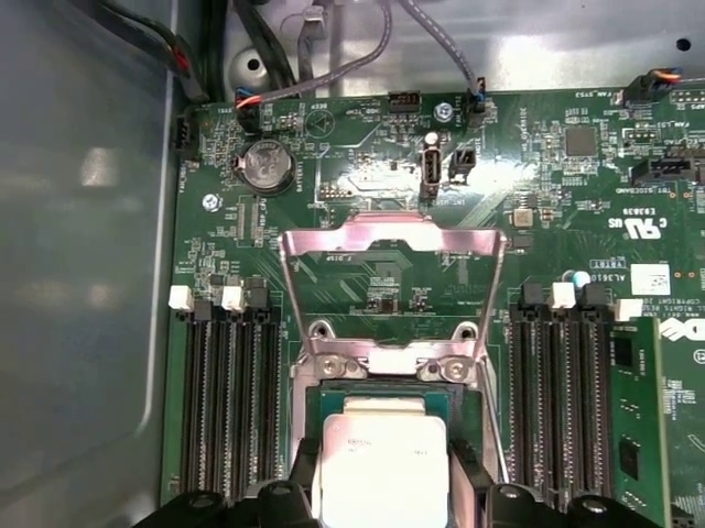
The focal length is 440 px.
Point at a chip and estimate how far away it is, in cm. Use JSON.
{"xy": [581, 140], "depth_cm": 16.7}
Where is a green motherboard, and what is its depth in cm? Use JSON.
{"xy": [552, 178], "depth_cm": 16.7}
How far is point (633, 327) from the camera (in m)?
0.138
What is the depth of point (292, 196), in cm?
17.8
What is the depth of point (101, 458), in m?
0.142
